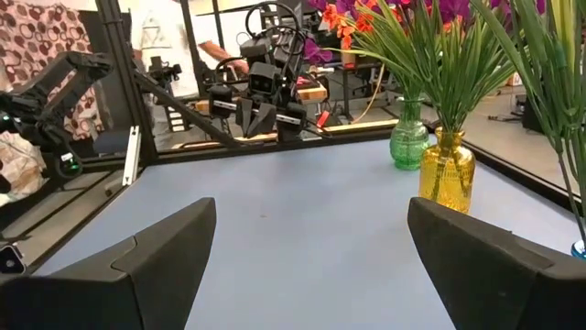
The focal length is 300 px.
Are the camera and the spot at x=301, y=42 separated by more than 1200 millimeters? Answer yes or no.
No
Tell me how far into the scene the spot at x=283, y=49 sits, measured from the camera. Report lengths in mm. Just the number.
563
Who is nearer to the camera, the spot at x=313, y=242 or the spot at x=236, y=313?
spot at x=236, y=313
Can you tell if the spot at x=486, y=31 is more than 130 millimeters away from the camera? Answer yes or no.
Yes
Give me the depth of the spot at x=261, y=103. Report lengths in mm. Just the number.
535
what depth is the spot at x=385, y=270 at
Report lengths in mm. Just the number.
317
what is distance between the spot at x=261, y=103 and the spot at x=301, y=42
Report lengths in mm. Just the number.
149
